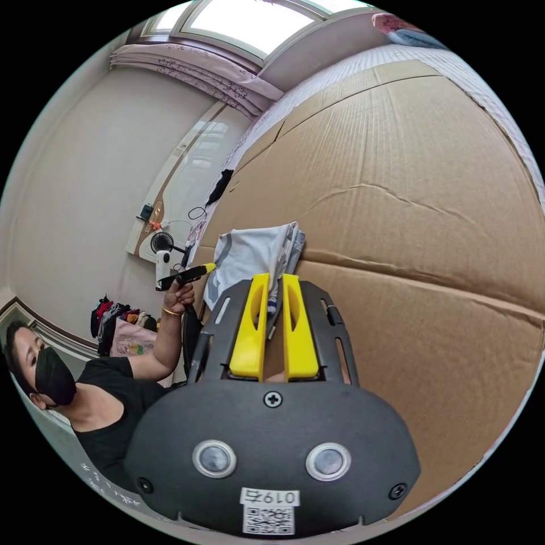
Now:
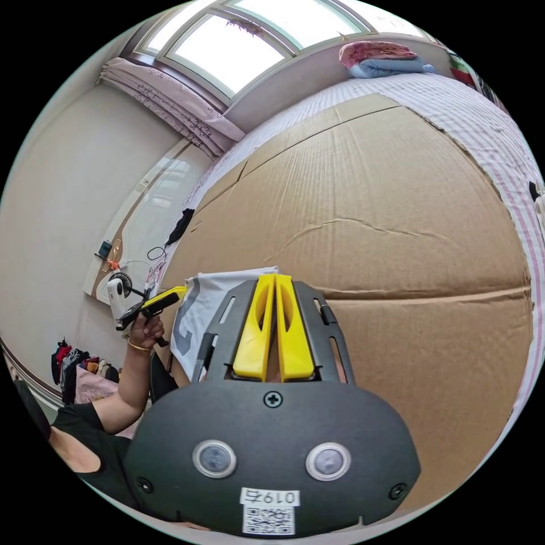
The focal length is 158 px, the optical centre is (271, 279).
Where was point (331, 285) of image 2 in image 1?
[344, 252]
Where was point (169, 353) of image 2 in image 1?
[202, 303]
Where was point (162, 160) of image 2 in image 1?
[198, 123]
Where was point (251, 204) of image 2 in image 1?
[285, 165]
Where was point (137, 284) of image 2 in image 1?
[178, 242]
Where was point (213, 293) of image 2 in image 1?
[242, 248]
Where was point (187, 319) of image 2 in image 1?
[220, 272]
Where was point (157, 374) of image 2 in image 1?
[191, 323]
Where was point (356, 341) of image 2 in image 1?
[355, 312]
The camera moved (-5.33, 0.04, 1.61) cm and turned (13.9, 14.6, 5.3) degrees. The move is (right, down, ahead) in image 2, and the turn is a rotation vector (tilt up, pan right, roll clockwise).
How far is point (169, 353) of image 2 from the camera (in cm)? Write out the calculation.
In image 1: (202, 303)
Lens distortion: too large to triangulate
Depth by eye ≈ 66.0 cm
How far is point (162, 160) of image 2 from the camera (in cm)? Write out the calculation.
In image 1: (198, 123)
Lens distortion: too large to triangulate
Depth by eye ≈ 215.3 cm
